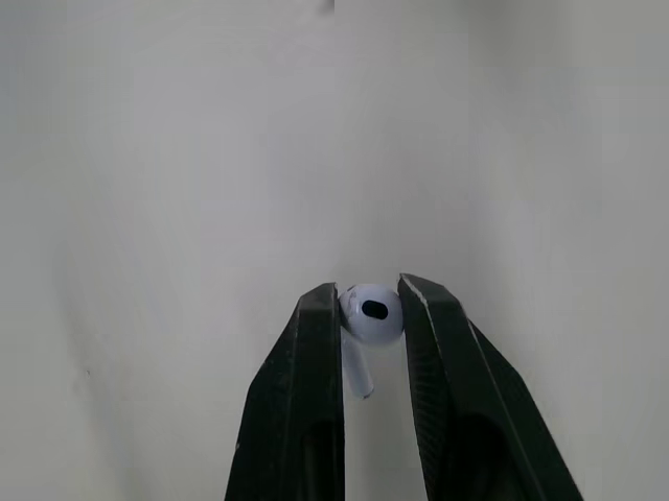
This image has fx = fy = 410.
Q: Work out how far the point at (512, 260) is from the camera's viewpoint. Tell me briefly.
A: 144 mm or so.
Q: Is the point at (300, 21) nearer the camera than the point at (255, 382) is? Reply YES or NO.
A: NO
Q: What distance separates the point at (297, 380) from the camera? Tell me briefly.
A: About 66 mm.
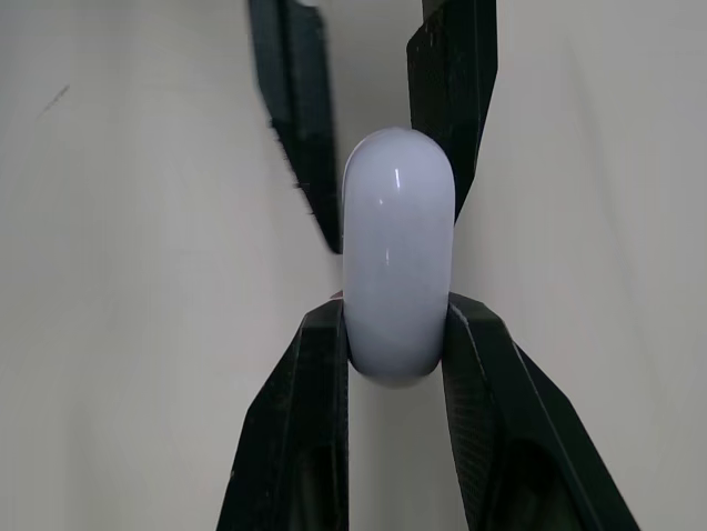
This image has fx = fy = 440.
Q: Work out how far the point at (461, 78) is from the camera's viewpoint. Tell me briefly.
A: 94 mm or so.
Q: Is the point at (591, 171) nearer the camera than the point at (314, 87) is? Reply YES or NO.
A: NO
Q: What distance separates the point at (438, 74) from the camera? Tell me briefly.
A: About 97 mm.
